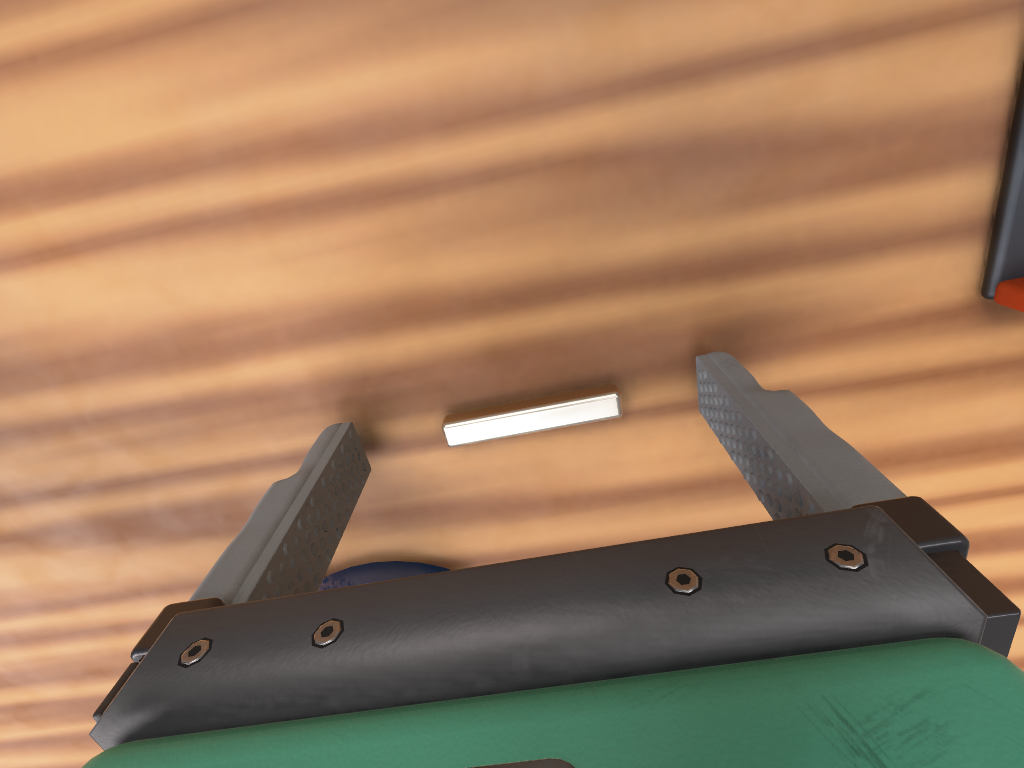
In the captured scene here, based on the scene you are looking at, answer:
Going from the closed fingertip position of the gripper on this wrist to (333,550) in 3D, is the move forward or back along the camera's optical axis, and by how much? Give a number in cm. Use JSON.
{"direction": "back", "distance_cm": 2.7}

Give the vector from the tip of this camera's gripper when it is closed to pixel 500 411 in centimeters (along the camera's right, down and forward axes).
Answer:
(-0.8, -0.1, 0.1)

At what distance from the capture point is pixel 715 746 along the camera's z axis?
0.05m

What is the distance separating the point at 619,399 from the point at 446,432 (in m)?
0.06

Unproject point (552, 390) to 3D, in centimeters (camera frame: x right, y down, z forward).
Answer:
(1.4, 0.2, 16.8)

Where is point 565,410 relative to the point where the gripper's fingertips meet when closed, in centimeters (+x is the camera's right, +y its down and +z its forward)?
(1.3, -0.2, -0.2)

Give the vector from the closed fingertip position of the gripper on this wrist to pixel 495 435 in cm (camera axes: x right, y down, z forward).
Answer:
(-0.9, 0.7, 0.2)

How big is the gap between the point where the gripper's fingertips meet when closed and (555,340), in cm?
2.6

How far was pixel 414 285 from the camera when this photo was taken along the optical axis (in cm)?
15.4

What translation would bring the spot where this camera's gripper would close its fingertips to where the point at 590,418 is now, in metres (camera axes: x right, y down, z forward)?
(0.022, 0.001, -0.001)

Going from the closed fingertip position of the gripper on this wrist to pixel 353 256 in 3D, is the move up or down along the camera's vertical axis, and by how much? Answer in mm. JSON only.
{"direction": "up", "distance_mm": 48}

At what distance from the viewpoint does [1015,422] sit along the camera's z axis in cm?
17.2

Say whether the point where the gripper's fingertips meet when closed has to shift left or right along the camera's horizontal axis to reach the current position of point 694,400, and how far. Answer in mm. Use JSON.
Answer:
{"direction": "right", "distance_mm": 58}

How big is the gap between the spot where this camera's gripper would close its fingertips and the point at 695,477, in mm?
70

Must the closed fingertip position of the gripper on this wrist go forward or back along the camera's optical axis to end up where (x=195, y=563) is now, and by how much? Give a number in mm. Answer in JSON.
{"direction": "forward", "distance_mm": 40}

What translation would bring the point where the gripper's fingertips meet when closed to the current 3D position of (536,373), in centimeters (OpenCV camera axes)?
(0.4, -1.4, 0.1)

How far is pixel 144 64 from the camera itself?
130 millimetres

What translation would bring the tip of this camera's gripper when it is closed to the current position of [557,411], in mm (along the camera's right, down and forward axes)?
(11, -1, -2)
